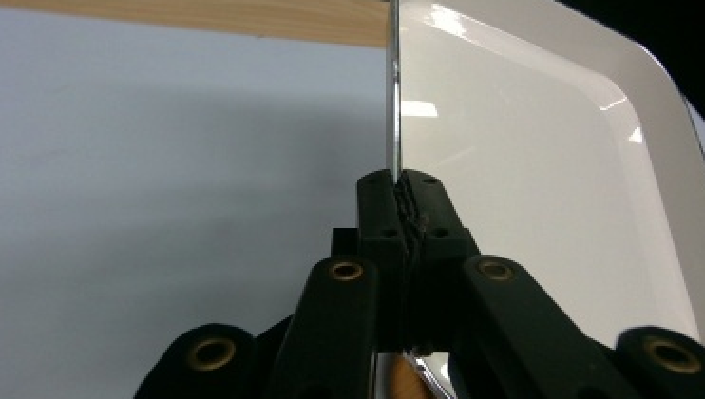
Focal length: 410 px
How far would I have to move to get from the spot at pixel [295, 48] to the spot at pixel [306, 308] in a straight line? Answer in cm. Return JSON.
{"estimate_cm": 28.4}
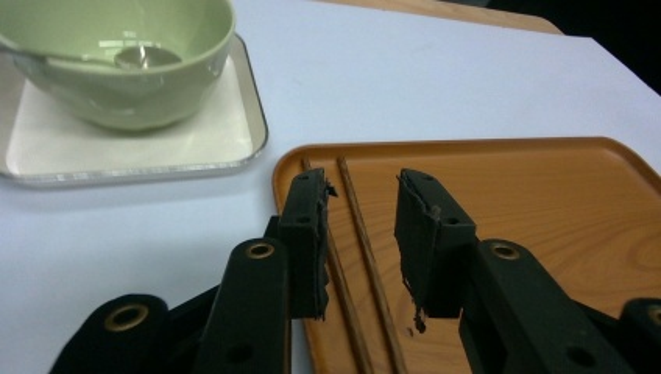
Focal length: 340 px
How far would I have to move to get from the spot at pixel [644, 264] to the spot at pixel [484, 242] in a straight line? Answer in cm. Return JSON.
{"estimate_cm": 28.8}
